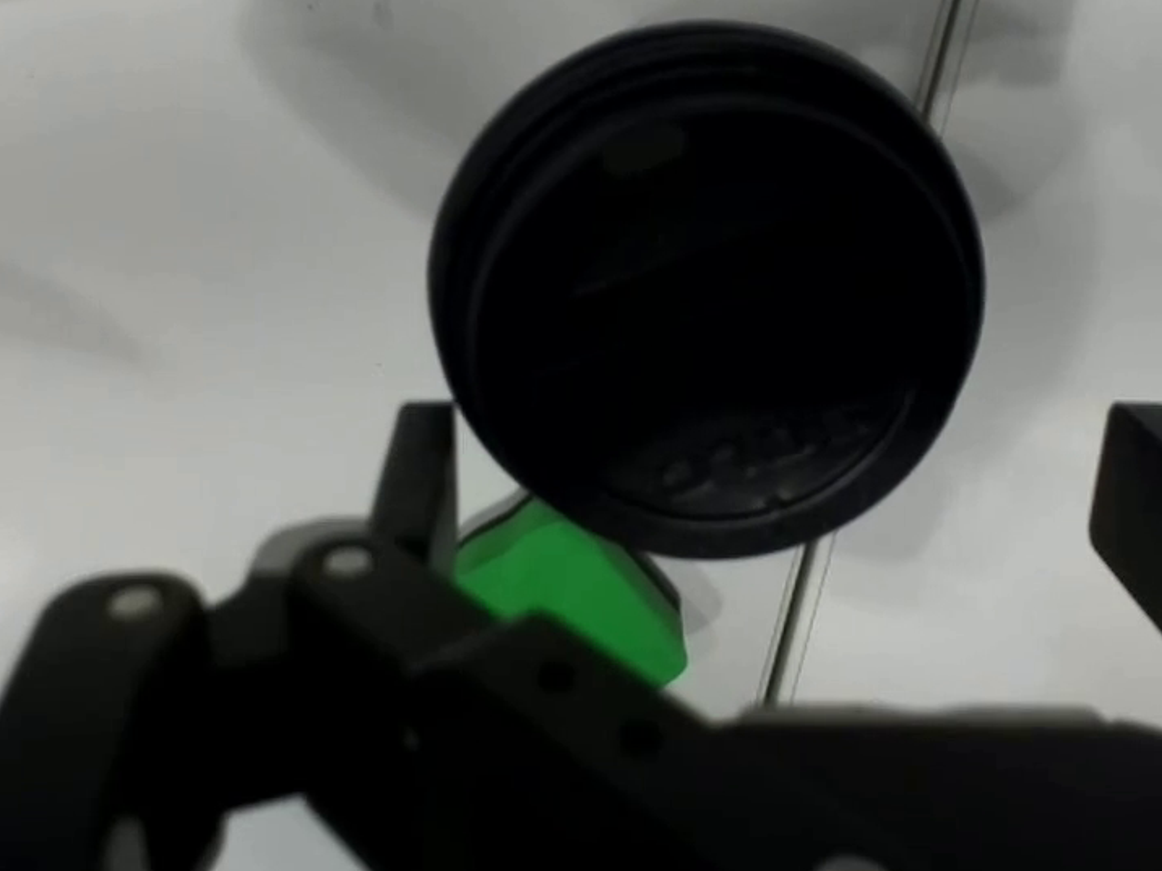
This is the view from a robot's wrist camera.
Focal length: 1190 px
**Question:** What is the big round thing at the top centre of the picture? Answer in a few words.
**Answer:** A black plastic lid

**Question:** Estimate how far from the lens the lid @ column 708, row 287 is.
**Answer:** Estimated at 16.0 cm.

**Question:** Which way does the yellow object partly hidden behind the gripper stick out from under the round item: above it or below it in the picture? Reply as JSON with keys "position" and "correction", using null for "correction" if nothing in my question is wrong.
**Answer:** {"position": "below", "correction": "The object is green, not yellow."}

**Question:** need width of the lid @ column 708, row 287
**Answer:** Approximately 7.6 cm.

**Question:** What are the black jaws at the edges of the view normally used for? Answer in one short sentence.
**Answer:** They are used to grip and pick up objects.

